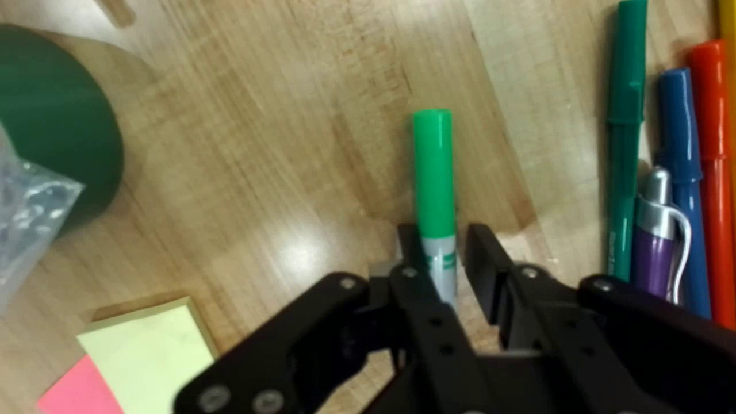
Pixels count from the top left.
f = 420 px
- Find the difference in distance from the camera, pixel 201,244 versus pixel 666,92. [cm]
- 3.2cm.
- distance camera pixel 136,354
A. 8.2cm
B. 12.2cm
C. 18.0cm
D. 26.8cm
- C
- Pixel 145,173 — depth?
A. 16.4cm
B. 35.8cm
- A
- I need to know which is nearer the camera, pixel 462,69 or pixel 209,318.
A. pixel 462,69
B. pixel 209,318
- A
- the depth at pixel 531,321?
A. 84.7cm
B. 20.6cm
C. 41.8cm
D. 10.2cm
- D
- How far does pixel 531,321 sit from pixel 201,244?
A. 13.0cm
B. 9.0cm
C. 18.8cm
- A
